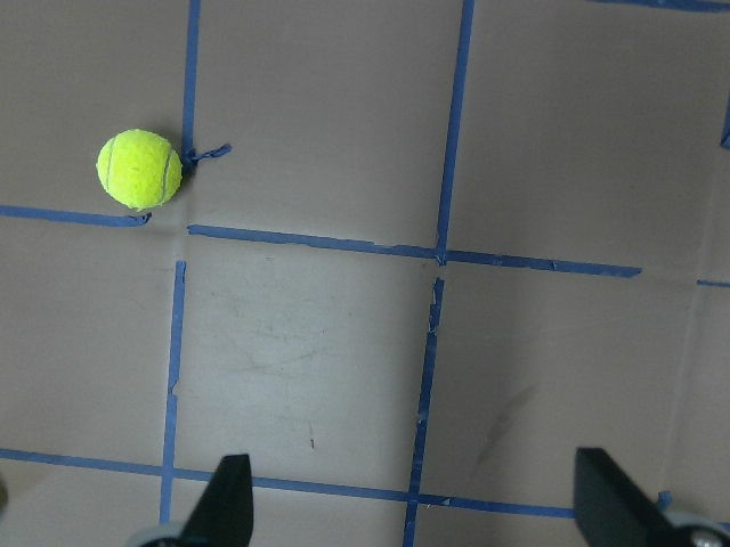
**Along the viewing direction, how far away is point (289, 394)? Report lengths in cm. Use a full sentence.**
Point (289, 394) has a depth from the camera of 50.5 centimetres.

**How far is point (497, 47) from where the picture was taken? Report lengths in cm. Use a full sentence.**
Looking through the camera, point (497, 47) is about 46.5 centimetres away.

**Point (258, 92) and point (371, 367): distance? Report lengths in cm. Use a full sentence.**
distance from point (258, 92) to point (371, 367) is roughly 27.3 centimetres

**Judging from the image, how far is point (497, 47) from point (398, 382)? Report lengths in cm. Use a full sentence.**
In the real scene, point (497, 47) and point (398, 382) are separated by 31.7 centimetres, point to point.

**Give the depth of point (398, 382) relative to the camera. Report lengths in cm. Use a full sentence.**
The scene depth at point (398, 382) is 50.2 centimetres.

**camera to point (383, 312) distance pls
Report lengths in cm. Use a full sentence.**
Point (383, 312) lies at roughly 49.4 centimetres from the camera.

